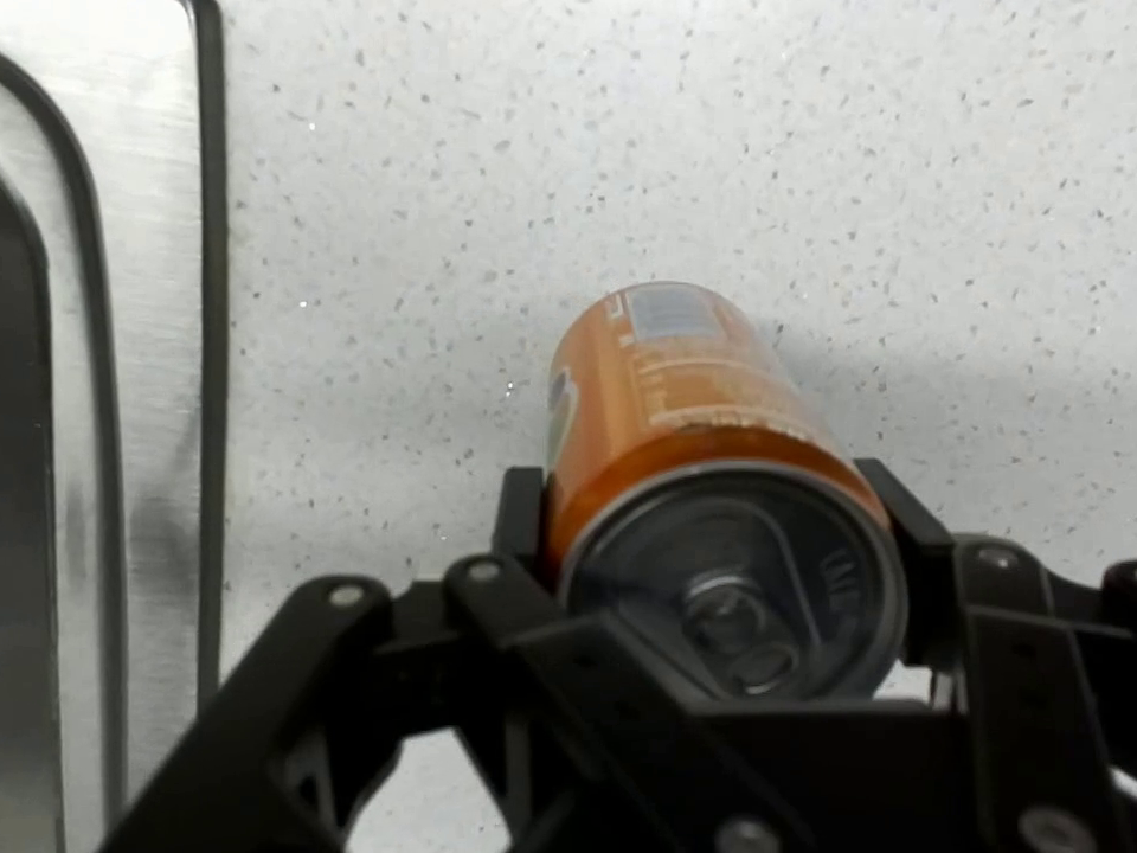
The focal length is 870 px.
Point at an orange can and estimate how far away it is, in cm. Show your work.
Location: (717, 517)
Endpoints: (549, 484), (875, 495)
Span in the image = √((875 - 549)² + (495 - 484)²) = 326 px
Physical span ≈ 5.2 cm
Distance from the camera = focal length · physical span / span in the image = 870 · 5.2 / 326 = 13.9 cm
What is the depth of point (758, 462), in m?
0.130
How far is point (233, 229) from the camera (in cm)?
24.4
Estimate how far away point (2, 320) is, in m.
0.364
